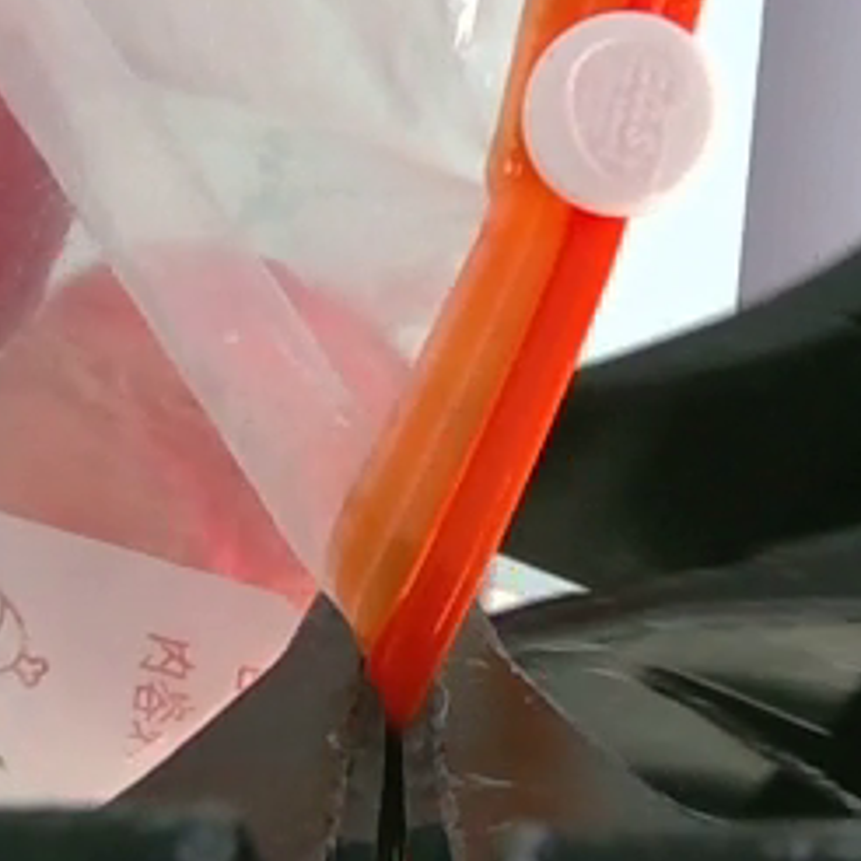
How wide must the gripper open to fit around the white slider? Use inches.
0.5 in.
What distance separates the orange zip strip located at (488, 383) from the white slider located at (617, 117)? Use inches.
0.8 in.
